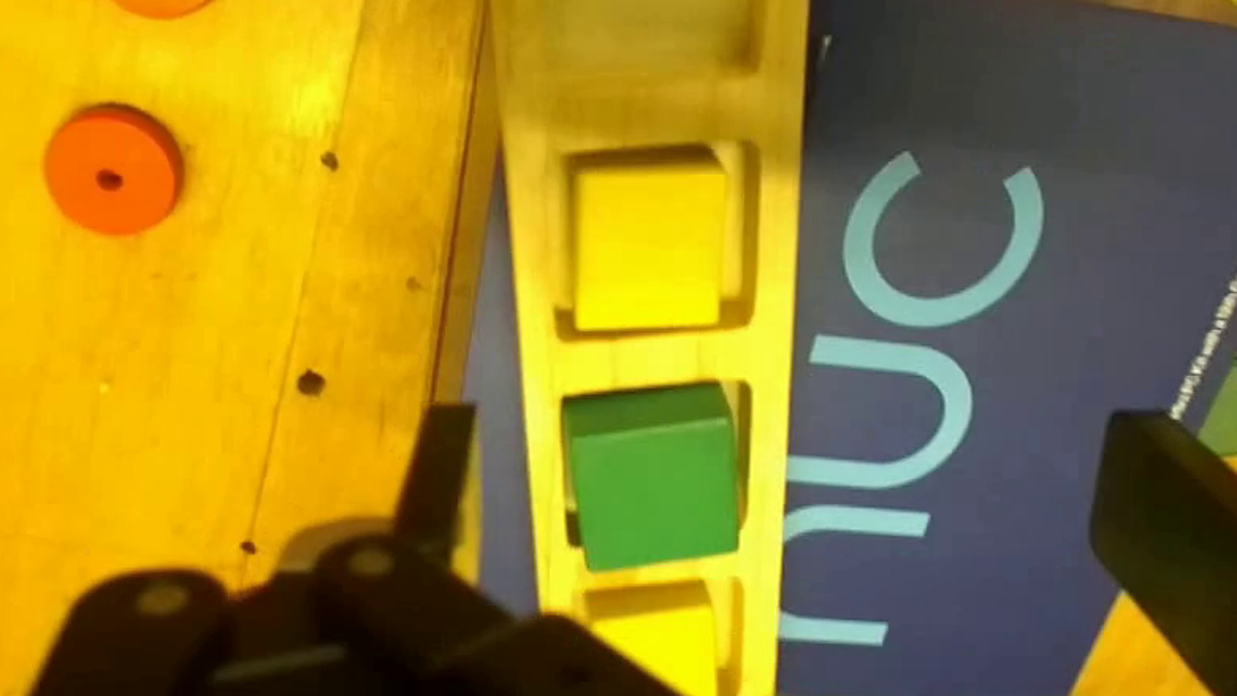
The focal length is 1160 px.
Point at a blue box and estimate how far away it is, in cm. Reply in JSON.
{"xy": [1031, 414], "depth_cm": 26.4}
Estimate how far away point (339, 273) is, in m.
0.364
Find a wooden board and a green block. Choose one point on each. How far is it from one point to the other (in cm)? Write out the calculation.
Wooden board: pixel (653, 354), depth ≈ 23.0 cm
Green block: pixel (656, 487), depth ≈ 23.1 cm
Difference in the image plane ≈ 2.7 cm
Depth difference = 23.1 - 23.0 = 0.1 cm
Total distance = √(difference in the image plane² + depth difference²) = √(2.7² + 0.1²) = 2.7 cm
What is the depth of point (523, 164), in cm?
21.1
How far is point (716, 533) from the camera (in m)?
0.238
